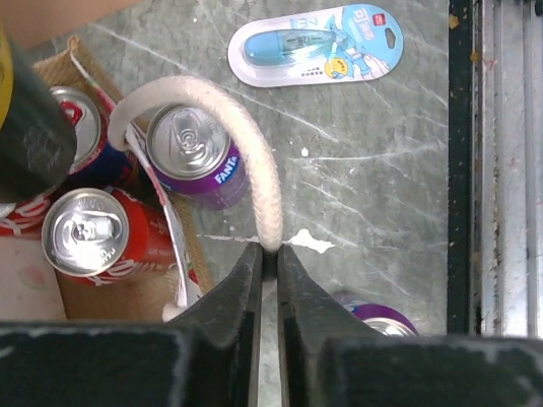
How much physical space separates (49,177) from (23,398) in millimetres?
141

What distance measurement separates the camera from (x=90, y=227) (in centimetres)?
24.2

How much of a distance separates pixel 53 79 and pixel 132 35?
0.18m

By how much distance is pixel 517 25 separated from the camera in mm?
384

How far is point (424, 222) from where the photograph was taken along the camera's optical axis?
35.7 cm

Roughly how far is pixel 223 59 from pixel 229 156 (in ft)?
0.56

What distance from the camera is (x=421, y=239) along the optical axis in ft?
1.16

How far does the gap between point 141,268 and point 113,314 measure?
0.337 ft

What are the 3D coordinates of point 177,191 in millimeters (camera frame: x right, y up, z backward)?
(-62, 8, -263)

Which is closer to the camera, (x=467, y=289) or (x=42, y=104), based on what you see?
(x=42, y=104)

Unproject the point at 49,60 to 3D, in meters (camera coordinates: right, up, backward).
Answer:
(-0.123, 0.079, -0.220)

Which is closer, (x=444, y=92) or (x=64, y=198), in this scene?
(x=64, y=198)

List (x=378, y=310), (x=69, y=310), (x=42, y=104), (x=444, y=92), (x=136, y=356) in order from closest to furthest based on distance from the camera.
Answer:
(x=136, y=356)
(x=42, y=104)
(x=378, y=310)
(x=69, y=310)
(x=444, y=92)

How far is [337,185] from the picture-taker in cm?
36.3

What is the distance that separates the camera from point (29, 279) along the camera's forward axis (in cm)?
31.7

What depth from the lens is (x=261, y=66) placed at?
377mm

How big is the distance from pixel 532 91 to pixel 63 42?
457 millimetres

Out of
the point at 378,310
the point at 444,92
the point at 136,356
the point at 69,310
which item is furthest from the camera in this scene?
the point at 444,92

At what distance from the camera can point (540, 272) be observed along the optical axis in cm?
34.8

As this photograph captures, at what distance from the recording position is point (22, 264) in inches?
12.40

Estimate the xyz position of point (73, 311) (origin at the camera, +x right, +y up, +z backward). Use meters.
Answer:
(-0.172, -0.093, -0.343)

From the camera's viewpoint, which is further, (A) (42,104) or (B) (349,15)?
(B) (349,15)

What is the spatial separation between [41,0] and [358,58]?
289 millimetres
